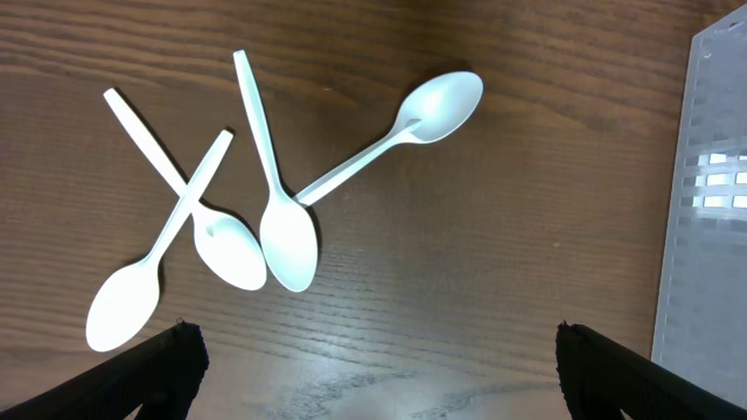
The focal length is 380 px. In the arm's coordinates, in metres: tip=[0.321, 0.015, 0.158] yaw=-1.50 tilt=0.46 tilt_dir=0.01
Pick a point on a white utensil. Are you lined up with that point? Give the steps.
White utensil: pixel (125, 301)
Where the gripper would land: (368, 259)
Error right in the picture ≈ -0.165 m
Error up in the picture ≈ -0.029 m
Picture right, in the arm's axes = (cos(yaw), sin(yaw)) = (cos(-1.50), sin(-1.50)) = (0.071, -0.997)
Picture up, in the arm's axes = (-sin(yaw), cos(yaw)) = (0.997, 0.071)
Move = error right × picture right + error up × picture up = -0.165 × (0.071, -0.997) + (-0.029) × (0.997, 0.071) = (-0.041, 0.162) m
New position = tip + move = (0.321, 0.015) + (-0.041, 0.162) = (0.280, 0.177) m
Length of the move = √((-0.041)² + 0.162²) = 0.167 m
Lined up (within 0.02 m)? 0.167 ≥ 0.02, so no
